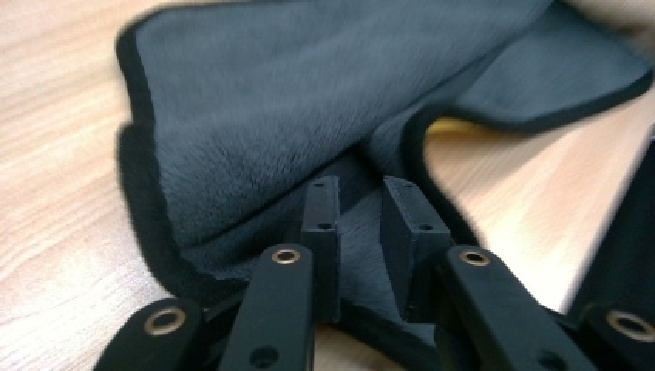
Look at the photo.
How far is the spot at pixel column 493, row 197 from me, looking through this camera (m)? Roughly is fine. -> 0.17 metres
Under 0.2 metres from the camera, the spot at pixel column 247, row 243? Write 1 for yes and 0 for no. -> 1
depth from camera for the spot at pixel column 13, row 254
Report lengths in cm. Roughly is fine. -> 12 centimetres
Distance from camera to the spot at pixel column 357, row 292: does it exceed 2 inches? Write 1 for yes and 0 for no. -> 1
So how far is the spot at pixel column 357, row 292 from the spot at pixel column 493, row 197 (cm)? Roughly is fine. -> 10 centimetres
